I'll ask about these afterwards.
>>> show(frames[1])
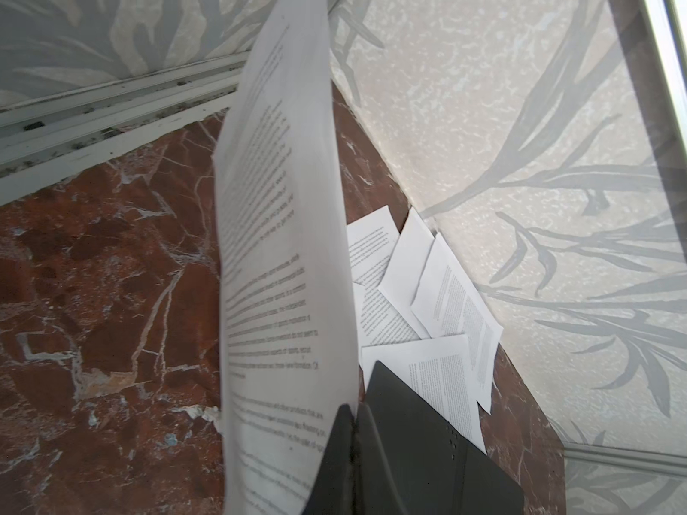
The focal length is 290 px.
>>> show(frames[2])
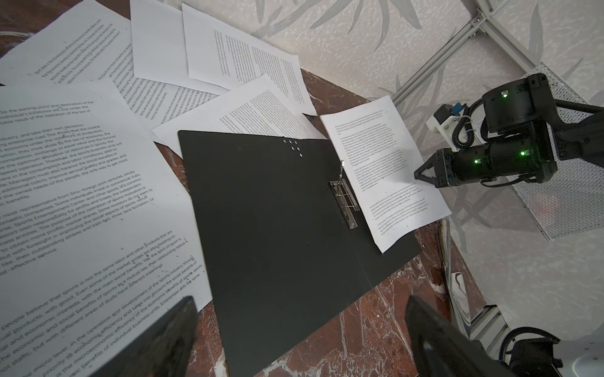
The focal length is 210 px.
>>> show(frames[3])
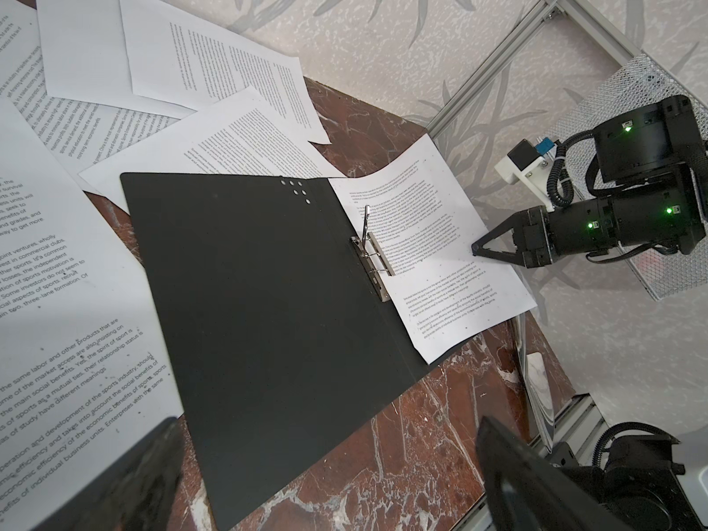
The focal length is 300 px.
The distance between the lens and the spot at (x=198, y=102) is 38 cm.
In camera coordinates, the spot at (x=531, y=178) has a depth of 39 cm.
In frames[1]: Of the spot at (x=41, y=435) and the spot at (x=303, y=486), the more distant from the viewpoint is the spot at (x=41, y=435).
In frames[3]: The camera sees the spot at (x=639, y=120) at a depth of 32 cm.
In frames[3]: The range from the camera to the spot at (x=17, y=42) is 27 cm.
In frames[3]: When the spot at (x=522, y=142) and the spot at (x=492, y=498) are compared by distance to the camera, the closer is the spot at (x=492, y=498).
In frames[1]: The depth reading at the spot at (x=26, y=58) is 24 cm.
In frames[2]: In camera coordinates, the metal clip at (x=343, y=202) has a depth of 43 cm.
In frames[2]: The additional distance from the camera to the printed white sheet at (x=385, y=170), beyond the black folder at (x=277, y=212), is 12 cm.
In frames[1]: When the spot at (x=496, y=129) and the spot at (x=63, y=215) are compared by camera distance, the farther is the spot at (x=496, y=129).
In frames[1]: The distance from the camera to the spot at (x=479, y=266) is 64 cm.
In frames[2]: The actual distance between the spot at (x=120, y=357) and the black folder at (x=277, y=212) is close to 28 cm.
